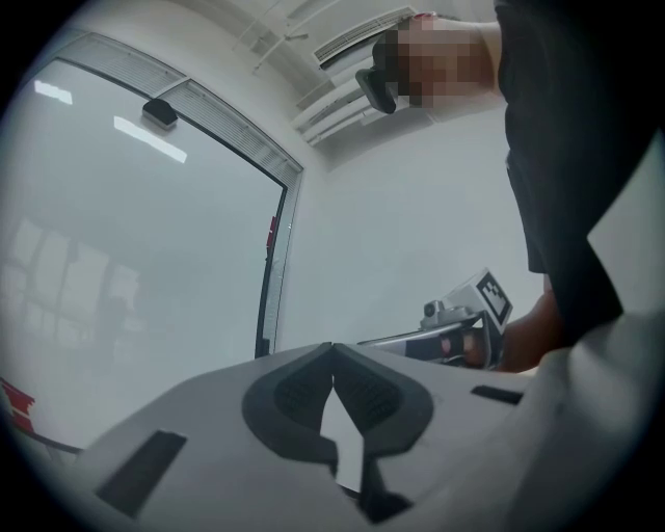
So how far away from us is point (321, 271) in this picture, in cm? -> I'd estimate 110.2 cm.
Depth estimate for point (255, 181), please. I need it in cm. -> 52.8 cm from the camera.
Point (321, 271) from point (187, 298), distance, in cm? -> It comes to 84.1 cm.
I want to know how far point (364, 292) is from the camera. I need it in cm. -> Roughly 89.5 cm from the viewpoint.
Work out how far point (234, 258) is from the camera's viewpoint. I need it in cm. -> Looks like 44.2 cm.
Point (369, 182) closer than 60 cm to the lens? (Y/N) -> N
